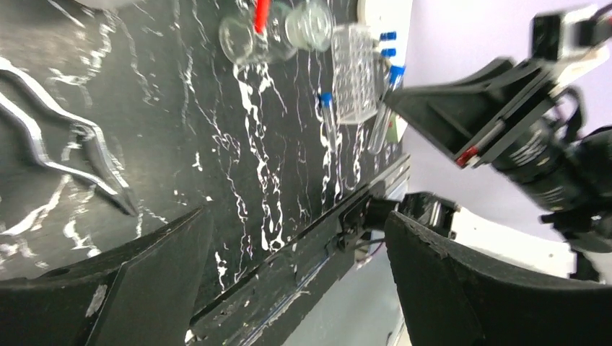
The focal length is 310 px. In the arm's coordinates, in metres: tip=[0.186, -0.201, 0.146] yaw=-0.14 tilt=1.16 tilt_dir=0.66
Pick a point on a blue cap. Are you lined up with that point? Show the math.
Blue cap: at (325, 97)
Where the gripper would land if lowered vertically: (136, 184)
Error right in the image ~ 0.258 m
Error up in the image ~ 0.079 m
Image right, in the arm's axes = (cos(yaw), sin(yaw)) = (cos(-0.14), sin(-0.14)) = (0.990, -0.140)
Image up, in the arm's axes = (-sin(yaw), cos(yaw)) = (0.140, 0.990)
Move = error right * image right + error up * image up = 0.258 * (0.990, -0.140) + 0.079 * (0.140, 0.990) = (0.266, 0.042) m
Target = tip + move = (0.186, -0.201) + (0.266, 0.042) = (0.452, -0.159) m
Distance to move = sqrt(0.266**2 + 0.042**2) = 0.269 m
Lined up (within 0.02 m)? 0.269 >= 0.02, so no
